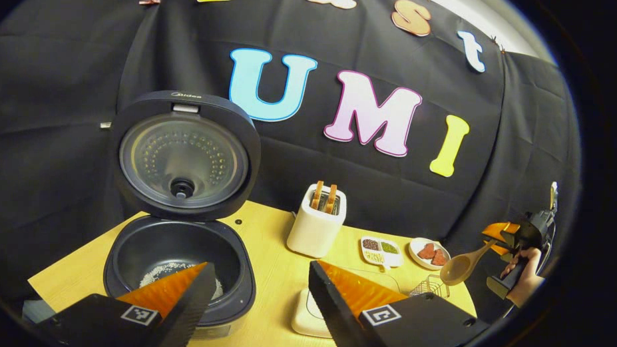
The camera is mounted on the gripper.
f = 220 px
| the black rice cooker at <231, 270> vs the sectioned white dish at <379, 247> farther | The sectioned white dish. |
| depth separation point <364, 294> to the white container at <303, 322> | 21.1 cm. |
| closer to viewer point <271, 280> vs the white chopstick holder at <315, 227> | Point <271, 280>. |
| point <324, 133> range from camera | 77.7 cm. |
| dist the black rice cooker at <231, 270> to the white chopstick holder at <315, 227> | 26.7 cm. |
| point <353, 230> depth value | 78.5 cm. |
